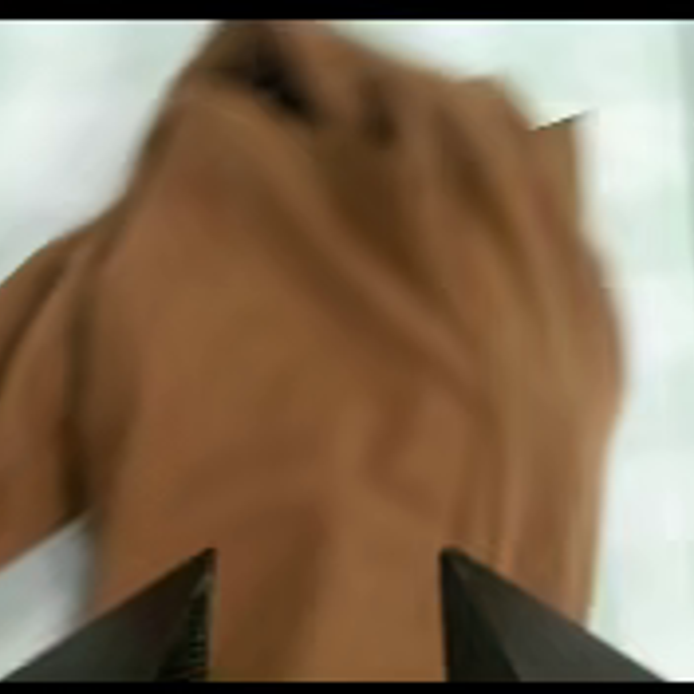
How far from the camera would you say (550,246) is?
391 mm

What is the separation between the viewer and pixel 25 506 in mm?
306

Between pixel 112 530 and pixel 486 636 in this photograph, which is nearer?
pixel 486 636

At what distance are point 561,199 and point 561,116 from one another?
0.043 meters

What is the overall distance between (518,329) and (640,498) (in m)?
0.100

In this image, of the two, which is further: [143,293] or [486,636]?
[143,293]

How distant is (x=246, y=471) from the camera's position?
0.339 meters

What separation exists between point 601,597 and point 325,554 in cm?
13.4

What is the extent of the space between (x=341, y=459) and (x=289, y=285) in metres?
0.071

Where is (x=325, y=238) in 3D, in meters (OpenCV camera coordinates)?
(-0.008, -0.042, 0.353)

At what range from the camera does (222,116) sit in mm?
346

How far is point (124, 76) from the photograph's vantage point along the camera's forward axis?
0.356 m

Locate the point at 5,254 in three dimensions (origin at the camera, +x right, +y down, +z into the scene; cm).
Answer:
(-12.7, -3.5, 33.6)

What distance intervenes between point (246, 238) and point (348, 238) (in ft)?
0.131

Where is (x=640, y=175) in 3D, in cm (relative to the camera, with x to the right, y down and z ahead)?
(13.5, -7.9, 42.7)

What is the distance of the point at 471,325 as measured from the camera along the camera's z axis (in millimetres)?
369

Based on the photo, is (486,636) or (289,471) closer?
(486,636)

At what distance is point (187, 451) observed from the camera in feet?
1.077

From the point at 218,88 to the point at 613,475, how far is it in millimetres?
234

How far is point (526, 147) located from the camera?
1.291 feet

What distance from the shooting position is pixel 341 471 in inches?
13.82
